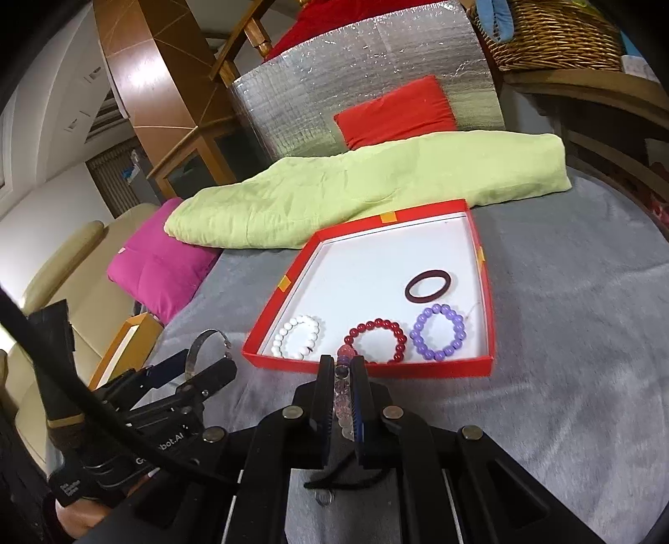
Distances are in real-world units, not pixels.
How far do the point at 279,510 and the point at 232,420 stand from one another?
0.25 m

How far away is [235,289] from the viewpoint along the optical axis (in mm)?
476

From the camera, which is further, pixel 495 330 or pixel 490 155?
pixel 490 155

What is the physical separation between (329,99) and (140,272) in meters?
0.86

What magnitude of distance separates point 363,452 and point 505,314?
0.691 ft

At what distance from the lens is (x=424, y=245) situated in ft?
1.08

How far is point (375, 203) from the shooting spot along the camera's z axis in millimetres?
418

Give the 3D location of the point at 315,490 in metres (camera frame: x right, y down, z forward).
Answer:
(-0.018, 0.154, 0.160)

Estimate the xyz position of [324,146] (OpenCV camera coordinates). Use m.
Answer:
(-0.060, -0.597, 0.913)

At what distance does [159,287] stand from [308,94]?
2.769ft

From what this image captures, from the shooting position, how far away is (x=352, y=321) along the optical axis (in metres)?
0.28

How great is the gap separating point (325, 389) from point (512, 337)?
0.608ft

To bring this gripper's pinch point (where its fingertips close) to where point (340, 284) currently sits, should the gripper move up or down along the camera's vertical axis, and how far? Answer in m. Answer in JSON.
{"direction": "up", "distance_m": 0.050}

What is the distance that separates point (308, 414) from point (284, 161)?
2.670ft

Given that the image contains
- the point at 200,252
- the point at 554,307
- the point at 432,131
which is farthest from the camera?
the point at 432,131

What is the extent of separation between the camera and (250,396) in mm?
261

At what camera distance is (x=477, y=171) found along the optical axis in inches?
13.11

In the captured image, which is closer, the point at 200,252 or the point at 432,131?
the point at 200,252

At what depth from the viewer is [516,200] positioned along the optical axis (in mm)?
334

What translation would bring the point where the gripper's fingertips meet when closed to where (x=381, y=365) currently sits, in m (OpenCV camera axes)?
(0.033, 0.020, 0.069)

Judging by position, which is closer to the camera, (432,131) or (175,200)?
(432,131)

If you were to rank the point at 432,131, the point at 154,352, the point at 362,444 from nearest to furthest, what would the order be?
the point at 362,444 < the point at 154,352 < the point at 432,131

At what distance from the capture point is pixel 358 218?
1.415 feet

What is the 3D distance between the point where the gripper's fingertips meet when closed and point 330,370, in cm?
2.3

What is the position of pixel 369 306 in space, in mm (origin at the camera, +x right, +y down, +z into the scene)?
(34, 13, 287)

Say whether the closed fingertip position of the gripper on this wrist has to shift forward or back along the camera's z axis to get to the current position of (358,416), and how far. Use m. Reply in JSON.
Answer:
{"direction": "back", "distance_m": 0.051}

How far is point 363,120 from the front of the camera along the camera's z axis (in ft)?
2.45
